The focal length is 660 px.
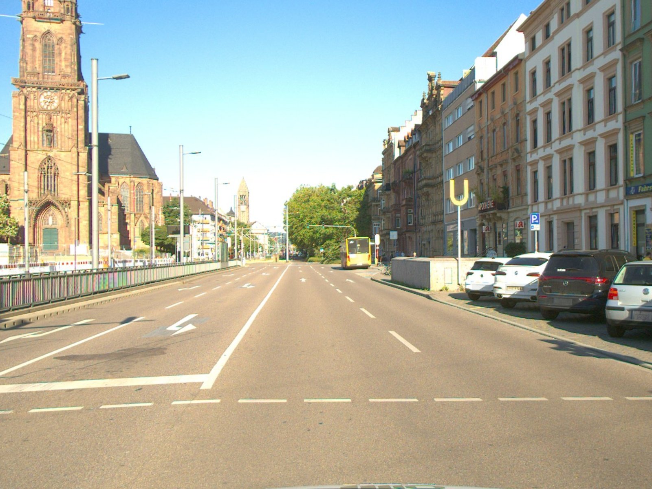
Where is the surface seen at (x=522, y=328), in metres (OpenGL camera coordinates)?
(4.23, -1.73, -13.97)

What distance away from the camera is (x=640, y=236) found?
32034mm

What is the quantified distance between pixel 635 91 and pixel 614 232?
281 inches

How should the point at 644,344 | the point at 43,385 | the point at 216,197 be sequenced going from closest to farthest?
the point at 43,385
the point at 644,344
the point at 216,197

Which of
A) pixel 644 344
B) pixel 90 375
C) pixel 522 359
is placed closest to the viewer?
pixel 90 375

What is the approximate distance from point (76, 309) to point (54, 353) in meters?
10.8

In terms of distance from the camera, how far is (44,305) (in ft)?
68.4

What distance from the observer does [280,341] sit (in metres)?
11.7

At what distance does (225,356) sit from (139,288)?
76.8 ft

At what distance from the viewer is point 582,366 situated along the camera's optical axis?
29.7ft

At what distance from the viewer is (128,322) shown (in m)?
16.7

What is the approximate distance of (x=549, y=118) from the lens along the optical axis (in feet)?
143

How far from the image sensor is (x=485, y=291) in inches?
873

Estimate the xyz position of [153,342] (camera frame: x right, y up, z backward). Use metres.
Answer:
(-3.13, -1.71, -12.17)

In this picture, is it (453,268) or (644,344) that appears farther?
(453,268)

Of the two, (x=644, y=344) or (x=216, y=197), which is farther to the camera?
(x=216, y=197)

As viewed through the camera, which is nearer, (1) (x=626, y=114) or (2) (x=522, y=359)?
(2) (x=522, y=359)

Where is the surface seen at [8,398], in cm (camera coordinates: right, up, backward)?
(-358, -166, -762)

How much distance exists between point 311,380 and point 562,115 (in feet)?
122

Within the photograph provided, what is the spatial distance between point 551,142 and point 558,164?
6.78 feet

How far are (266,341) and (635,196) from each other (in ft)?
86.0

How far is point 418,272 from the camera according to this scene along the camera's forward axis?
3011 cm

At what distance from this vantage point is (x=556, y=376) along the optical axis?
8.30m
